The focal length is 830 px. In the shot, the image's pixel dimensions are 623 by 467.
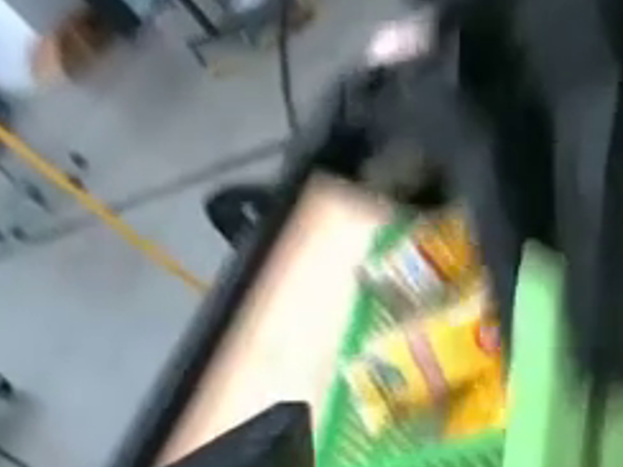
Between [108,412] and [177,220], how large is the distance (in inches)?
43.20

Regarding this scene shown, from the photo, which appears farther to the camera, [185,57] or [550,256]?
[185,57]

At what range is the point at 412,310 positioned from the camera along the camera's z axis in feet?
1.23

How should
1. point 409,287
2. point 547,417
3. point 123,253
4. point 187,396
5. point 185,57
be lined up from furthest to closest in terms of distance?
1. point 185,57
2. point 123,253
3. point 187,396
4. point 409,287
5. point 547,417

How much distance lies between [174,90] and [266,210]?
4.66 metres

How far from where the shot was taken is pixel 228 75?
4705mm

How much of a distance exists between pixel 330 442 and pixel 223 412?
190 millimetres

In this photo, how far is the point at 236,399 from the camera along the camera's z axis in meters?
0.51

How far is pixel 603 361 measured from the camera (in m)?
0.14

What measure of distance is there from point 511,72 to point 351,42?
145.93 inches

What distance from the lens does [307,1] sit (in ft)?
15.72

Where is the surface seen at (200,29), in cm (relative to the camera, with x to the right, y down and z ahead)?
(-63.8, -122.8, 528.6)

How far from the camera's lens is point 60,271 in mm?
4058

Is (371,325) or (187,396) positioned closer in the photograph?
(371,325)

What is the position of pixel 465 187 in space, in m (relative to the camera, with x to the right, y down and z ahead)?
(0.033, -0.010, 0.173)

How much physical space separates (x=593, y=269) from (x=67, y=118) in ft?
19.60

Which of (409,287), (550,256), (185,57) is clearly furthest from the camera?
(185,57)

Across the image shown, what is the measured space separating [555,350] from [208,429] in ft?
1.30

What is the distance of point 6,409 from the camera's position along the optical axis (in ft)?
10.67

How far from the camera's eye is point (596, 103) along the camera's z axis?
0.14 meters

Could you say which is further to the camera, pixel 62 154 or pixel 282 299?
pixel 62 154

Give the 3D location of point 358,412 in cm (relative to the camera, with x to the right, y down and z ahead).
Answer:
(2.0, 7.4, 34.1)

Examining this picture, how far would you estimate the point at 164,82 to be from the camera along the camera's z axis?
5397mm
